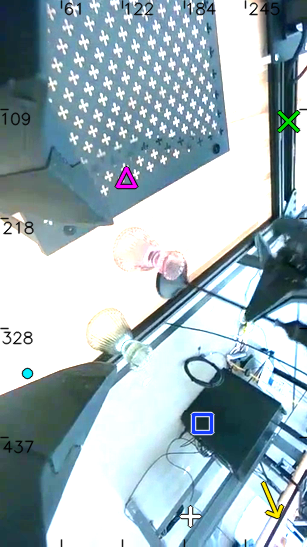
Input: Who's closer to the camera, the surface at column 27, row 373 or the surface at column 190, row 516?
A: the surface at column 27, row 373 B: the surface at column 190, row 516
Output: A: the surface at column 27, row 373
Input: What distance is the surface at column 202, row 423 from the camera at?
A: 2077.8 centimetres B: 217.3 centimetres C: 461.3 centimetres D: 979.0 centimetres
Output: B: 217.3 centimetres
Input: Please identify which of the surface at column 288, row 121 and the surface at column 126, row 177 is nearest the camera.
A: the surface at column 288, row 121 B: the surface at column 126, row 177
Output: B: the surface at column 126, row 177
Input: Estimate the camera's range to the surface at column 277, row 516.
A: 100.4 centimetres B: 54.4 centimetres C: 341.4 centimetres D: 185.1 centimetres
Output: D: 185.1 centimetres
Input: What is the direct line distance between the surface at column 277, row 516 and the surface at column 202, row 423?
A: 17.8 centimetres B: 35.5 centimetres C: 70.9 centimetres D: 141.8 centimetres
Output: C: 70.9 centimetres
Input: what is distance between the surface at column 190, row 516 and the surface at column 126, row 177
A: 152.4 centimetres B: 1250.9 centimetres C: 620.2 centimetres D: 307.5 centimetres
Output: D: 307.5 centimetres
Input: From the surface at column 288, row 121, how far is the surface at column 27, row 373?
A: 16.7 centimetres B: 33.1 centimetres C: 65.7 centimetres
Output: C: 65.7 centimetres
